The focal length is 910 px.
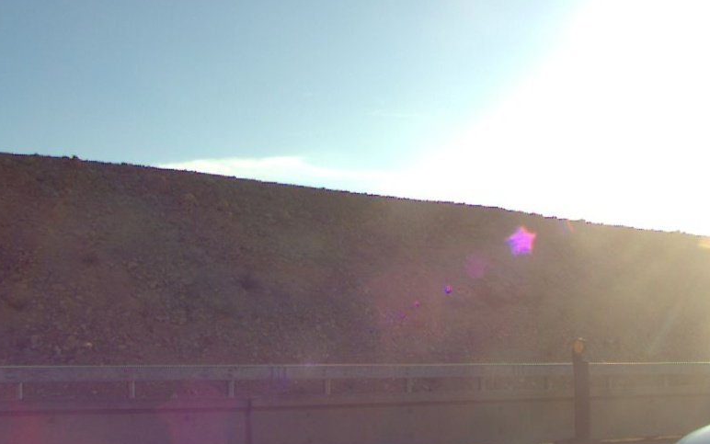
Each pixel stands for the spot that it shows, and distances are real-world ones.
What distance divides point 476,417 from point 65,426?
216 inches

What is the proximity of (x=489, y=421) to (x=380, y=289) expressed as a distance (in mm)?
7612

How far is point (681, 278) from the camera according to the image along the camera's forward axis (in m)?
27.4

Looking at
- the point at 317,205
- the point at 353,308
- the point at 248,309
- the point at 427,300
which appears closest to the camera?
the point at 248,309

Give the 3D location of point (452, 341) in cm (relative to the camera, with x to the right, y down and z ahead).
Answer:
(198, 235, 1835)

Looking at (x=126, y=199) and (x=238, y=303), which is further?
(x=126, y=199)

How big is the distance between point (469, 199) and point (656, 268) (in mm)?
6049

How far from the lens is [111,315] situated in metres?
15.7

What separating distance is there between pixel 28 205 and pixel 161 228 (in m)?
2.60

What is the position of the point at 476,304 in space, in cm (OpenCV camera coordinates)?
(279, 184, 2077)

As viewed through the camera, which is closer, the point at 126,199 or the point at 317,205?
the point at 126,199

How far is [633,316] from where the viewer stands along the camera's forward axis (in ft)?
76.8

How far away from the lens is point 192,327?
15985 millimetres

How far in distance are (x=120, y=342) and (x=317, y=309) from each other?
4326mm

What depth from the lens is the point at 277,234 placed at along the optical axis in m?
20.2

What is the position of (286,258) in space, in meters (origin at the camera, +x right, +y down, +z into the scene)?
(-1.46, 0.77, 19.44)

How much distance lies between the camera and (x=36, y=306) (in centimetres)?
1534

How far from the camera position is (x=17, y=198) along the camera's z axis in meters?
18.0

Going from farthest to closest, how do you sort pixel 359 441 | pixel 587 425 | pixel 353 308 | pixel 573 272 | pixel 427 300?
pixel 573 272 → pixel 427 300 → pixel 353 308 → pixel 587 425 → pixel 359 441

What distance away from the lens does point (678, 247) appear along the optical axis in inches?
1174

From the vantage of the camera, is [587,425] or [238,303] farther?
[238,303]

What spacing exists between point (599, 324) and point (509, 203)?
7097 millimetres

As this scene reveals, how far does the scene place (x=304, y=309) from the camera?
17.8 meters
